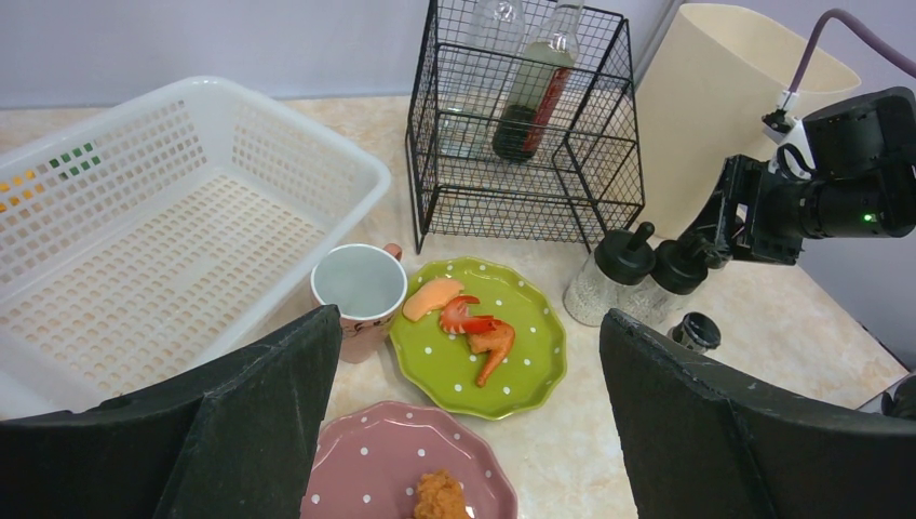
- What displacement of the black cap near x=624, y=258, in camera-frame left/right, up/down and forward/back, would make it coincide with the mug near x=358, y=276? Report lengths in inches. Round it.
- left by 11 inches, down by 1 inch, back by 2 inches
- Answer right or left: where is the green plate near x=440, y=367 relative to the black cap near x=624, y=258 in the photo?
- left
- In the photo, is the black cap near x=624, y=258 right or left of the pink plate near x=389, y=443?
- right
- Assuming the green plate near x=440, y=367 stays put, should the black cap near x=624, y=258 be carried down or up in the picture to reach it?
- down
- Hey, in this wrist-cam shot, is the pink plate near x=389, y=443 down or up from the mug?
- down
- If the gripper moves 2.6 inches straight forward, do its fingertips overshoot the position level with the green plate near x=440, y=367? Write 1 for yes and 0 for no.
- 0
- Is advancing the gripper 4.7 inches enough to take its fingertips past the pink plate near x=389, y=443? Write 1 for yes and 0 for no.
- 1
